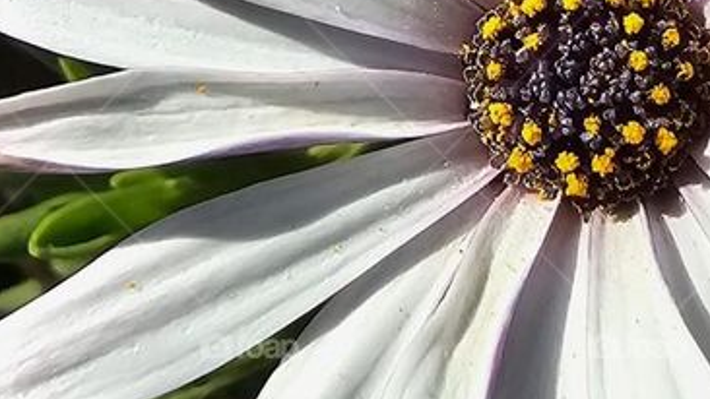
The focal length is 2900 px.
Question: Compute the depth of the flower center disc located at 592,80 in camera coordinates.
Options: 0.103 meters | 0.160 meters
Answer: 0.160 meters

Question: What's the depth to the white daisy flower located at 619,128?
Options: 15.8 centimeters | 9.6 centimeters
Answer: 15.8 centimeters

